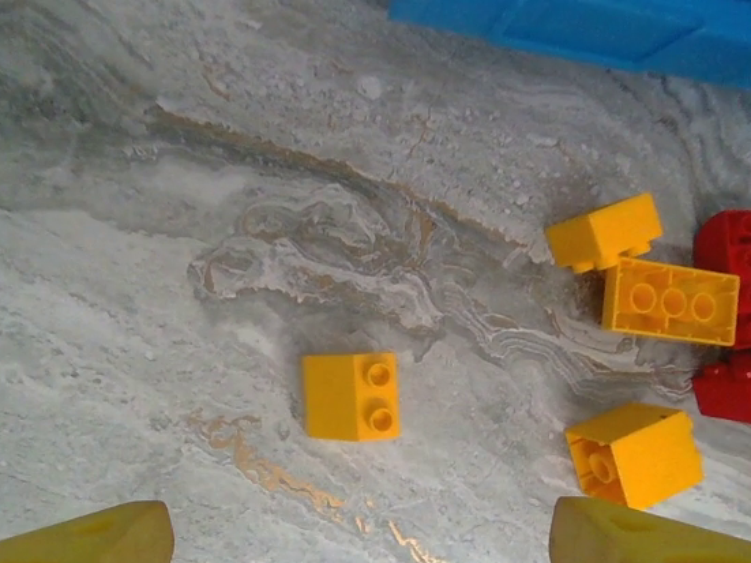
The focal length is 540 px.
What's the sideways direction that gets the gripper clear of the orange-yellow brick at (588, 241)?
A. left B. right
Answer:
A. left
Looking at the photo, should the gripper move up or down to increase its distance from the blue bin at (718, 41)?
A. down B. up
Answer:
A. down
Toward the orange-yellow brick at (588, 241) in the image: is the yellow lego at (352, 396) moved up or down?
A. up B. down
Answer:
A. up
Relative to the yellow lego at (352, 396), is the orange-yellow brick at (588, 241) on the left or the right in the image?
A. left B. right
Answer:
B. right
